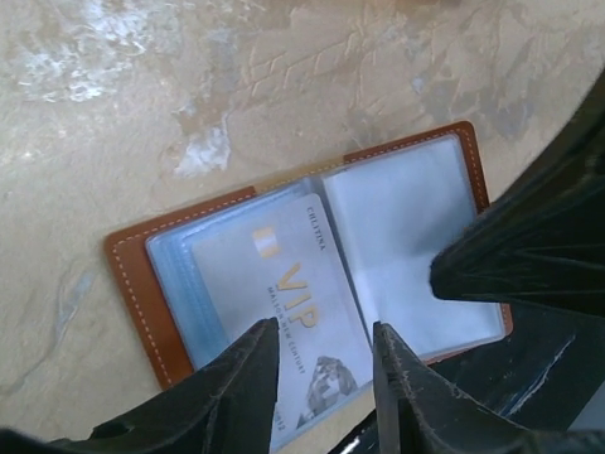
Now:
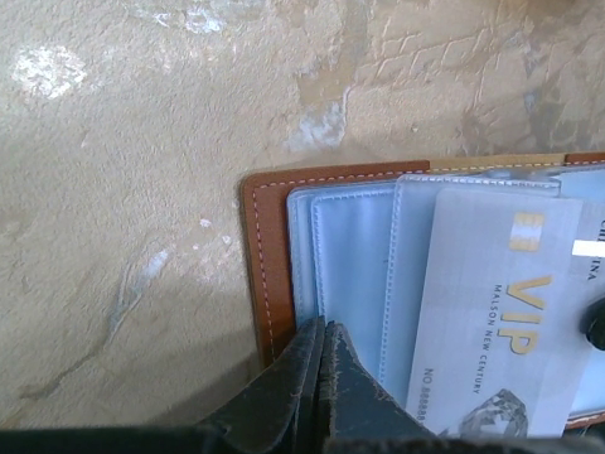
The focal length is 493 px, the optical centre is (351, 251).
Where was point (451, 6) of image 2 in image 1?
[314, 22]
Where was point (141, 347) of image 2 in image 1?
[86, 346]
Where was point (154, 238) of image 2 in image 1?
[79, 263]
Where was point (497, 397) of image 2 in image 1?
moved
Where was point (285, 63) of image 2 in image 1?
[163, 107]
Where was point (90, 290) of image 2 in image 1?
[35, 309]
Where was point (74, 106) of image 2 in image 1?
out of view
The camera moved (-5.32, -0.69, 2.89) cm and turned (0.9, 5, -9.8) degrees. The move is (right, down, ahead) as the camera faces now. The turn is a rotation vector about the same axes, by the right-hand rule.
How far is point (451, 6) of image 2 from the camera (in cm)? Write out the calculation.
Match in image 1: (314, 22)
Lens distortion: small
Corrected for the turn = (314, 22) rotated by (-0.9, -5, 9.8) degrees = (310, 23)
Parallax in x = 310 - 451 = -141 px
Pixels from centre = 310 - 351 = -41 px
Depth = (focal length × move right - pixels from centre × move ahead) / parallax = (493 × (-5.32) - (-41) × 2.89) / (-141) = (-2622.76 - (-118.49)) / (-141) = -2504.27 / (-141) = 17.8 cm
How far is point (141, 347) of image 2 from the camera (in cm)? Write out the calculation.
Match in image 1: (86, 346)
Lens distortion: small
Corrected for the turn = (86, 346) rotated by (-0.9, -5, 9.8) degrees = (13, 306)
Parallax in x = 13 - 141 = -128 px
Pixels from centre = 13 - 351 = -338 px
Depth = (focal length × move right - pixels from centre × move ahead) / parallax = (493 × (-5.32) - (-338) × 2.89) / (-128) = (-2622.76 - (-976.82)) / (-128) = -1645.94 / (-128) = 12.9 cm
